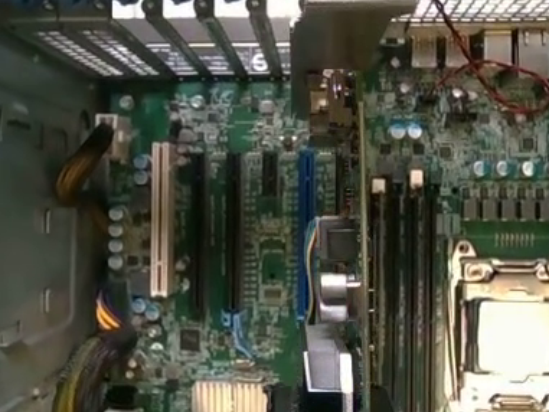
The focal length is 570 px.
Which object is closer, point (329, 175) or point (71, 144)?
point (71, 144)

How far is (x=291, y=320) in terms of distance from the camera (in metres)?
0.326

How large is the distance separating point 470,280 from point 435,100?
0.103m

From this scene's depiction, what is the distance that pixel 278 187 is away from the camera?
0.324 meters

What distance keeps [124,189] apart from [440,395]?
21.5cm

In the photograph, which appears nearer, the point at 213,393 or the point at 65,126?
the point at 65,126

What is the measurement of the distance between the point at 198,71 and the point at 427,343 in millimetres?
198

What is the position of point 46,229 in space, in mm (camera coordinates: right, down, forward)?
(-111, 11, 277)

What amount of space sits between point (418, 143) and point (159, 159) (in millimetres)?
146

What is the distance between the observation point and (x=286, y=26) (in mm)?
233

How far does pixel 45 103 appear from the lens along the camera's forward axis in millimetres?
273

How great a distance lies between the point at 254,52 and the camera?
0.313 meters

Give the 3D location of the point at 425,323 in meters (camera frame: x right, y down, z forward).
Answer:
(0.084, 0.065, 0.316)

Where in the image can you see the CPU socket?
[513,336]

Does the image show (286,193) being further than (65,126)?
Yes

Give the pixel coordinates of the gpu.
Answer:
(330, 284)

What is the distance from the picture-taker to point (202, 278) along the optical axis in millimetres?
325

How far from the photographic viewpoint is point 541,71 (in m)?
0.285

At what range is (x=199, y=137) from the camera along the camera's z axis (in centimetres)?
33.0
